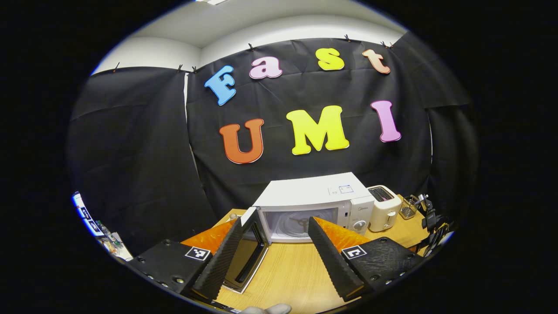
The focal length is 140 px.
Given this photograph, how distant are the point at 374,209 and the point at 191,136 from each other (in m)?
1.167

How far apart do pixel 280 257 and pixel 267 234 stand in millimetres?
121

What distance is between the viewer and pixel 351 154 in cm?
72.0

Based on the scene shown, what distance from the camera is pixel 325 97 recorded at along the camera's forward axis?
2.356ft

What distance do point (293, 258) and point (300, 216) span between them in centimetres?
23.8

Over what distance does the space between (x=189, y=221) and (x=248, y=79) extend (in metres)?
1.184

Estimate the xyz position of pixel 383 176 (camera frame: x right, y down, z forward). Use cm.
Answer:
(65.8, 12.1, 68.2)

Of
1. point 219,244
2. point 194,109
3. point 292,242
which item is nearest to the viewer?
point 219,244

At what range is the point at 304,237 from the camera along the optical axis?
465 mm

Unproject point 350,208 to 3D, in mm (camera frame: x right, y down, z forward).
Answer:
(212, 163, 347)

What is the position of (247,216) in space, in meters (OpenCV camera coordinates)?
(-0.091, 0.191, 0.379)

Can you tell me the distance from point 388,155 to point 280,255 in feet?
2.741

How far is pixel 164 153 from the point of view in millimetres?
684

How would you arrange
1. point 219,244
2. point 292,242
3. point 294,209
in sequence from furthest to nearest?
point 292,242 → point 294,209 → point 219,244

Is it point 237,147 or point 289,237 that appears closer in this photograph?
point 289,237

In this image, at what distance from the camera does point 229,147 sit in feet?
2.768

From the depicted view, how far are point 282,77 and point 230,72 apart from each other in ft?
1.279

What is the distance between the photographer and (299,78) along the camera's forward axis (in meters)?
0.720

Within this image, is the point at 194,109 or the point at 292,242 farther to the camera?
the point at 194,109

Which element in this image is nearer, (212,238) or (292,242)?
(212,238)

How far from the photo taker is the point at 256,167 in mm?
827

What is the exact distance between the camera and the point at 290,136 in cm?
78.6

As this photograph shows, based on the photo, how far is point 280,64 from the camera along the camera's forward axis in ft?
2.337
